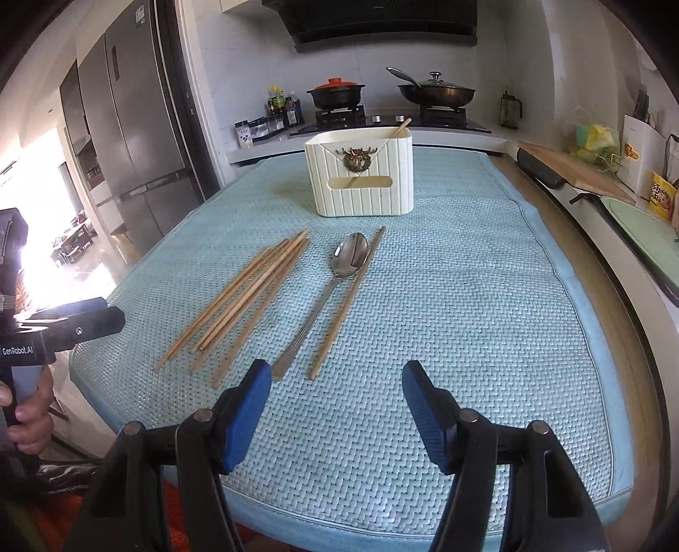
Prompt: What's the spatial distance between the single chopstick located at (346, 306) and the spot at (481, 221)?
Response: 26.7 centimetres

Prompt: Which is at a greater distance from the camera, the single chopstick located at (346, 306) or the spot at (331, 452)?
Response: the single chopstick located at (346, 306)

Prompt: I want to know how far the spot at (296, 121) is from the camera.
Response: 112.2 centimetres

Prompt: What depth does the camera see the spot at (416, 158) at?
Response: 61.0 centimetres

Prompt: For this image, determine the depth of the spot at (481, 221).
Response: 35.0 centimetres

